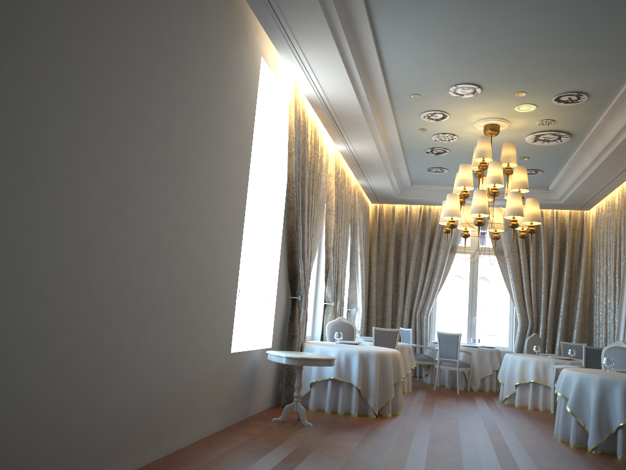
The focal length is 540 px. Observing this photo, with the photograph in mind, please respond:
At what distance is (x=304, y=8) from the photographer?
200 inches

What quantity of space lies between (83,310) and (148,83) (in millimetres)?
1673

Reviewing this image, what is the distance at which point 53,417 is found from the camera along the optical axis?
10.2 feet

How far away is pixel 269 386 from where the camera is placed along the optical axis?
6947 millimetres

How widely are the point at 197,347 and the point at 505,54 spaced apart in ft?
15.1

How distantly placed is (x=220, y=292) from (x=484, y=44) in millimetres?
3909

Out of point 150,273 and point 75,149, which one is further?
point 150,273

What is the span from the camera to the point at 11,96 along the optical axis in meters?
2.72

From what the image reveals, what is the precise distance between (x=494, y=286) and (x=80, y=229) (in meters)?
17.7

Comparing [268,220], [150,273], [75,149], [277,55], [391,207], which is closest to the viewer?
[75,149]

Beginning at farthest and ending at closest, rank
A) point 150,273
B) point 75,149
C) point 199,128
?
point 199,128 → point 150,273 → point 75,149

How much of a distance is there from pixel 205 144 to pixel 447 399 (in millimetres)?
6440

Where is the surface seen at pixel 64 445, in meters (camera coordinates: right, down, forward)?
(-1.48, 1.25, 3.22)

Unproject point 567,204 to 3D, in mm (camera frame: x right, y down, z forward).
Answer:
(5565, -663, 11877)

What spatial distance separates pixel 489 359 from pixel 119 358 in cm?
880

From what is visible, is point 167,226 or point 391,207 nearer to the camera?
point 167,226

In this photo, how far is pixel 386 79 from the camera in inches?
277

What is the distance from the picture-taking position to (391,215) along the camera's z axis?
1335cm

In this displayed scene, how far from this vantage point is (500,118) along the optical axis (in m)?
8.01

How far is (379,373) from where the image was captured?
23.4 ft

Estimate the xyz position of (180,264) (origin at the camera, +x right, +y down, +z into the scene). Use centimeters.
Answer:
(-110, 25, 451)

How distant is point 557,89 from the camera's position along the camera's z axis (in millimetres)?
6902

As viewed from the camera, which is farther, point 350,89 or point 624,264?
point 624,264
